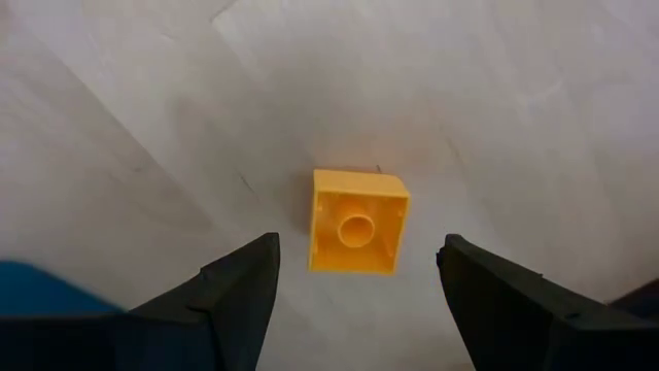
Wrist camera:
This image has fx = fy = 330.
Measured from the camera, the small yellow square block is 11 cm away.
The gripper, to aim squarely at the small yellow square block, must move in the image up.
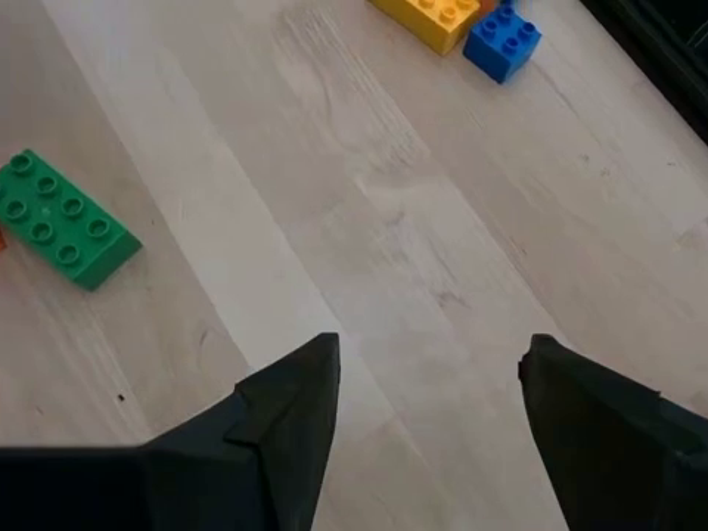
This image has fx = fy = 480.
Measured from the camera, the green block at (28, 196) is 21 cm away.
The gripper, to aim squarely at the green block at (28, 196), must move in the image up.
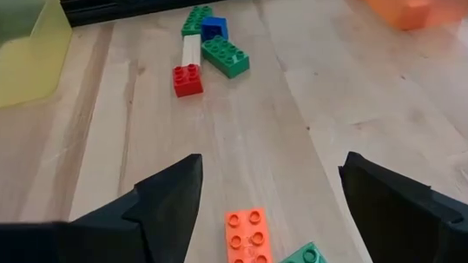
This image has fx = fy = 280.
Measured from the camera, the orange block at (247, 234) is 21 cm away.
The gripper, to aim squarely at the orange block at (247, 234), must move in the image down.
